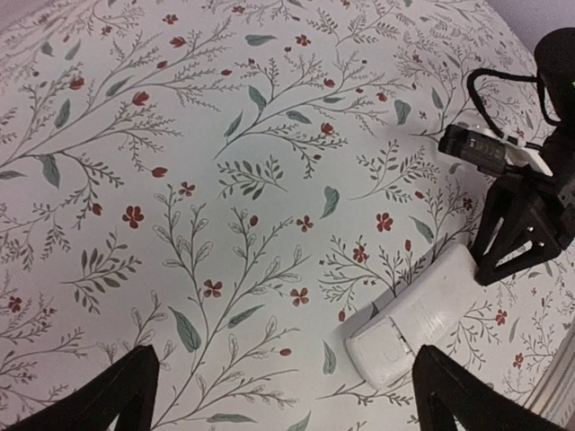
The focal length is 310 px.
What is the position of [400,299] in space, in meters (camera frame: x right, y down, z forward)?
(0.088, 0.068, 0.217)

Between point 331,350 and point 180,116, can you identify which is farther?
point 180,116

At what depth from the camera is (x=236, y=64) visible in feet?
0.853

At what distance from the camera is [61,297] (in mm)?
180

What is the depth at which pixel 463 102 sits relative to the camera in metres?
0.310

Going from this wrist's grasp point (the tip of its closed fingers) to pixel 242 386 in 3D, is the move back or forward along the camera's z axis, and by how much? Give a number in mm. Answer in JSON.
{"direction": "forward", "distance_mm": 98}

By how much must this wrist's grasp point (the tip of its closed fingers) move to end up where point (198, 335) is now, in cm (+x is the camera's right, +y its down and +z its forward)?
(-6.0, 3.4, 10.2)

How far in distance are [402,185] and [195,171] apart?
17.6 centimetres

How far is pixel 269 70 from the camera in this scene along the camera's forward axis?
0.264 metres

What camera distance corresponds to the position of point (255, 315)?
20.6cm

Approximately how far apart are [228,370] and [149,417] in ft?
0.387

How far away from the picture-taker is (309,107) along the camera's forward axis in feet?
0.856

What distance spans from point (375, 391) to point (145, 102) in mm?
303

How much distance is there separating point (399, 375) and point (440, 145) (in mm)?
178

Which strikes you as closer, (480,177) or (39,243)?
(39,243)

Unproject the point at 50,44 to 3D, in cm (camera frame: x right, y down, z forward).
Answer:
(-25.3, -18.0, 23.1)

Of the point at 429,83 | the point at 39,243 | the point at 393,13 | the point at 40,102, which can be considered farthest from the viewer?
the point at 393,13

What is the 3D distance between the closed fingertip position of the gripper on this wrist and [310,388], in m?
0.132

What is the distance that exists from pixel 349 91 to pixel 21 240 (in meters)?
0.320

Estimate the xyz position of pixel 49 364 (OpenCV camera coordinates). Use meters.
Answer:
(-0.176, 0.115, 0.163)

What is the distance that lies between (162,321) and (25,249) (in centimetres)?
12.9

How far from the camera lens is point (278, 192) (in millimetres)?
234

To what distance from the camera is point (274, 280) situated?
8.49 inches

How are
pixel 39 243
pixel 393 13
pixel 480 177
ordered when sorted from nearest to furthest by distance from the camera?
1. pixel 39 243
2. pixel 480 177
3. pixel 393 13

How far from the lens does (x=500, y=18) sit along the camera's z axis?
428 mm

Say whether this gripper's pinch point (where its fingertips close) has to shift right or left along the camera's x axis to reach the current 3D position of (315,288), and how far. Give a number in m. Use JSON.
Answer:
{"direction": "right", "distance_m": 0.022}
